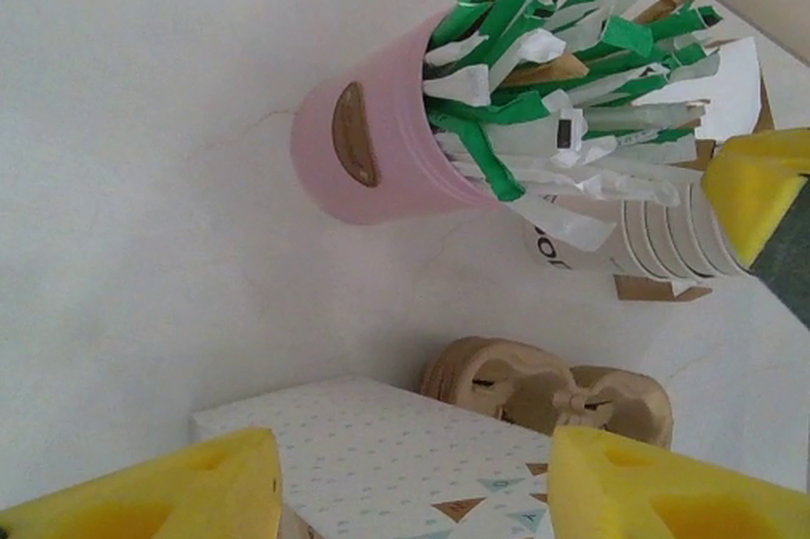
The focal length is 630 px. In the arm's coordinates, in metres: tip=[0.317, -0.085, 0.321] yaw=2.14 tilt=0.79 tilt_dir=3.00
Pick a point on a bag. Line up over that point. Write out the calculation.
Bag: pixel (404, 482)
Where the gripper would land: (113, 346)
Error right in the image ≈ 0.073 m
Error up in the image ≈ -0.042 m
Image right, in the arm's axes = (cos(yaw), sin(yaw)) = (cos(2.14), sin(2.14)) = (-0.539, 0.842)
Image up, in the arm's axes = (-sin(yaw), cos(yaw)) = (-0.842, -0.539)
Move = error right × image right + error up × image up = 0.073 × (-0.539, 0.842) + (-0.042) × (-0.842, -0.539) = (-0.004, 0.084) m
Goal = tip + move = (0.317, -0.085) + (-0.004, 0.084) = (0.313, -0.001) m
Distance to move = √((-0.004)² + 0.084²) = 0.084 m
Lined up already (within 0.02 m)? 0.084 ≥ 0.02, so no
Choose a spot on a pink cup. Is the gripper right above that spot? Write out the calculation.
Pink cup: pixel (356, 147)
Where the gripper would land: (113, 346)
Error right in the image ≈ 0.104 m
Error up in the image ≈ 0.105 m
Image right, in the arm's axes = (cos(yaw), sin(yaw)) = (cos(2.14), sin(2.14)) = (-0.539, 0.842)
Image up, in the arm's axes = (-sin(yaw), cos(yaw)) = (-0.842, -0.539)
Move = error right × image right + error up × image up = 0.104 × (-0.539, 0.842) + 0.105 × (-0.842, -0.539) = (-0.144, 0.031) m
Goal = tip + move = (0.317, -0.085) + (-0.144, 0.031) = (0.173, -0.054) m
Distance to move = √((-0.144)² + 0.031²) = 0.147 m
Lined up (within 0.02 m)? 0.147 ≥ 0.02, so no
